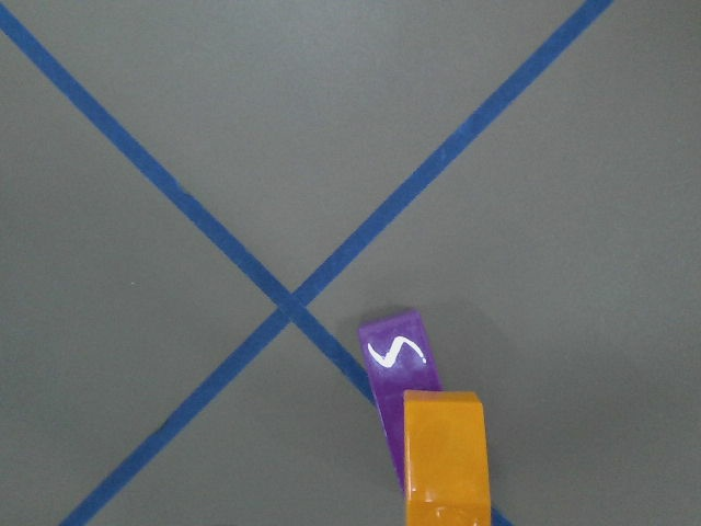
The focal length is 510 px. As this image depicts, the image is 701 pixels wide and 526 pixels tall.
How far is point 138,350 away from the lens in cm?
26.8

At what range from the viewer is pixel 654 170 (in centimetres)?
24.7

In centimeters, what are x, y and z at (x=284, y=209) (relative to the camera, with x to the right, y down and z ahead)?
(-3.5, -2.6, 26.1)

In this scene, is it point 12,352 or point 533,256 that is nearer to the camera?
point 533,256

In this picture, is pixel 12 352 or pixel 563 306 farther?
pixel 12 352

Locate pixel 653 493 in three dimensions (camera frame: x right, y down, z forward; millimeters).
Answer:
(150, 115, 250)

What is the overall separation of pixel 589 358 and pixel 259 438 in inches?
6.80

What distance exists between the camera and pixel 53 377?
27.1 centimetres

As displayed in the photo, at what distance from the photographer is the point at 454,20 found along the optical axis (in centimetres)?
25.3

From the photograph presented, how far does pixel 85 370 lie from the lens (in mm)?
270

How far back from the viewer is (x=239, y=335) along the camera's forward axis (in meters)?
0.264

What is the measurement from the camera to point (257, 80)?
26.0cm

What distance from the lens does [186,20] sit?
0.860 feet

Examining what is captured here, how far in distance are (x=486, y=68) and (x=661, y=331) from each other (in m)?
0.156

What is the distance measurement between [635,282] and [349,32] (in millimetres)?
189

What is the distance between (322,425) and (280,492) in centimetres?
4.2

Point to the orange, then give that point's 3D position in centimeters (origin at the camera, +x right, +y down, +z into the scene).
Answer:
(445, 459), at (3.5, 7.5, 19.3)
